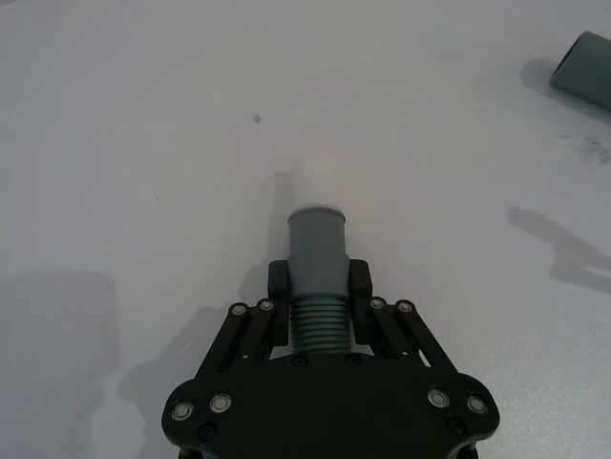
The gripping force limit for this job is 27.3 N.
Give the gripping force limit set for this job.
27.3 N
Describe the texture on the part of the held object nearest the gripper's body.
Ribbed, with ring-like ridges
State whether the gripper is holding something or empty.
Holding a grey tube
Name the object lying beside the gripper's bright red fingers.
The fingers are black, not red
how far apart the surface at (289, 422) and the table near (144, 144)
(Unit: centimetres)
Roughly 15.8 cm
How far from the camera would you say the dull grey rubbery pipe near (317, 246) is, in centimetres?
Roughly 16.2 cm
